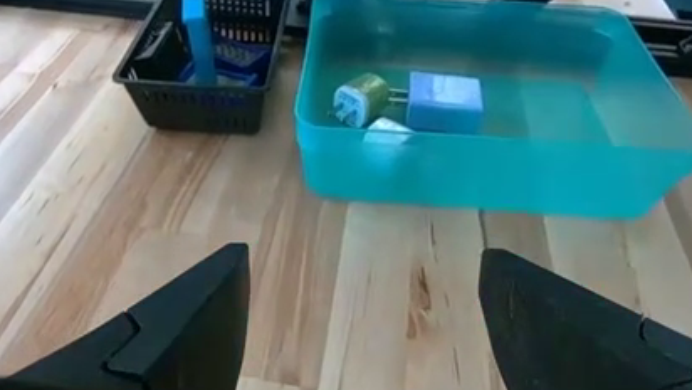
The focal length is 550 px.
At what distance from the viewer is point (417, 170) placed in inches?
13.86

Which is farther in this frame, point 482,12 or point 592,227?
point 482,12

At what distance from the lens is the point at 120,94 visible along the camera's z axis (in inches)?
17.41

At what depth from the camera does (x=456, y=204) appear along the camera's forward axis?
37.5 cm

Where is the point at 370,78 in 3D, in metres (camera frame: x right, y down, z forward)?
(0.019, -0.093, 0.431)

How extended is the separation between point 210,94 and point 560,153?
233 mm

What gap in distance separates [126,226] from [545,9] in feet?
1.23

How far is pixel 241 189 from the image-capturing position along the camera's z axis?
377 mm

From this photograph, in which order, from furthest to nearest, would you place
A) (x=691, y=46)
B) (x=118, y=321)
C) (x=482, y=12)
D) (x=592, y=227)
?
1. (x=691, y=46)
2. (x=482, y=12)
3. (x=592, y=227)
4. (x=118, y=321)

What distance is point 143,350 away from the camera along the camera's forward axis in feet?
0.21

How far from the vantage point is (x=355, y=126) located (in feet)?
1.37

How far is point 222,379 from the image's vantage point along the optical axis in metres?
0.09

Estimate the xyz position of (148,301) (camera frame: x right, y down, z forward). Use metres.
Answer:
(-0.029, 0.016, 0.078)

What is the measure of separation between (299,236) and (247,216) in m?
0.04

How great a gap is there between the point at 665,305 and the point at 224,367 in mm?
327

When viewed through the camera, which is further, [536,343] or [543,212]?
[543,212]

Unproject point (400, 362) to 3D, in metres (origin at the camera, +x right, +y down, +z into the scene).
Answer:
(0.029, 0.090, 0.296)

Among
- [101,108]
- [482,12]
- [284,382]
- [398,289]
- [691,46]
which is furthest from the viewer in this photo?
[691,46]

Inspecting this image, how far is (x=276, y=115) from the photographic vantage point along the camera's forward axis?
0.44 metres

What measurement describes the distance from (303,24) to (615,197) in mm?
296

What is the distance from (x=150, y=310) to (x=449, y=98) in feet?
1.21

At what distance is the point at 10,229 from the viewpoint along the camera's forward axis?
1.105ft

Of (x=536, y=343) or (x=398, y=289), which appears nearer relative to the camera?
(x=536, y=343)
